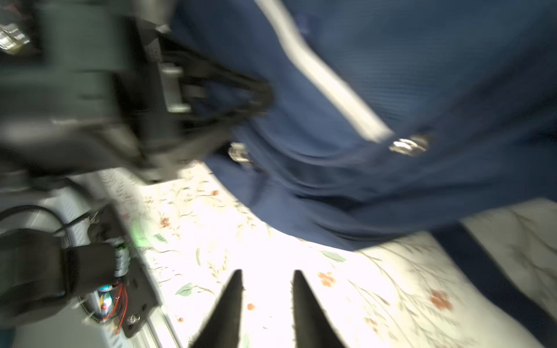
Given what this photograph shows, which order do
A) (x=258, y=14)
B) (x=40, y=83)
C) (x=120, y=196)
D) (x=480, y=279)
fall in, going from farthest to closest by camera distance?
(x=120, y=196)
(x=480, y=279)
(x=258, y=14)
(x=40, y=83)

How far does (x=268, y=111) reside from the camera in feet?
0.443

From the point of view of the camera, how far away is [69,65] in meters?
0.068

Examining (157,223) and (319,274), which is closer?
(319,274)

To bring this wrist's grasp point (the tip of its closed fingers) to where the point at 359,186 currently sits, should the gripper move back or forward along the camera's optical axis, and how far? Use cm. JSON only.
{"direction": "forward", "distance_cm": 3.5}

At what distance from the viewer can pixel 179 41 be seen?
0.362ft

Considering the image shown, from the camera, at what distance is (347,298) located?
183mm

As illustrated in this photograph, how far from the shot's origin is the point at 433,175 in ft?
0.369

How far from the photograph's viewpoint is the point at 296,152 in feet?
0.433

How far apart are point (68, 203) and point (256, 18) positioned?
0.519 meters

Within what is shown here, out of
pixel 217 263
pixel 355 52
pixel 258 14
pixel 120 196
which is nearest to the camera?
pixel 355 52

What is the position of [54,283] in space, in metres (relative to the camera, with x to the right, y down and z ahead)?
(-0.238, 0.119, 0.217)

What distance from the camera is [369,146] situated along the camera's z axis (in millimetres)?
107

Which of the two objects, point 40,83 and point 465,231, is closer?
point 40,83

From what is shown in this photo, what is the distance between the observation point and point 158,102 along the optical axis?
0.094 meters

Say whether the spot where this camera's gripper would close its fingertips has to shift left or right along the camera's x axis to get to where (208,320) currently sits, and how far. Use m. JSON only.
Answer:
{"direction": "left", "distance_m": 0.019}

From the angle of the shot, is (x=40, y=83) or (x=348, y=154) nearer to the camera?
(x=40, y=83)

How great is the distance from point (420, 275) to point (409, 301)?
0.073 feet

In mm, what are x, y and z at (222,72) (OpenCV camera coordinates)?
(-30, -57, 124)

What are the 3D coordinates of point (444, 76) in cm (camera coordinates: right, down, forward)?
(7.6, -3.8, 8.5)

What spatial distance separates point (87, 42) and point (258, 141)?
0.092 meters

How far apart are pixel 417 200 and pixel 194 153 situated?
144 mm

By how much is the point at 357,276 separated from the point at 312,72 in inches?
6.80

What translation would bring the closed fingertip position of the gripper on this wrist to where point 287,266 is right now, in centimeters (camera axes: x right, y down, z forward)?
(2.1, 4.8, 11.6)

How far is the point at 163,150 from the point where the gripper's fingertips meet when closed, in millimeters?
77

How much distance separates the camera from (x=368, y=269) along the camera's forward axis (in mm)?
180

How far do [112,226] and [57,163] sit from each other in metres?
0.303
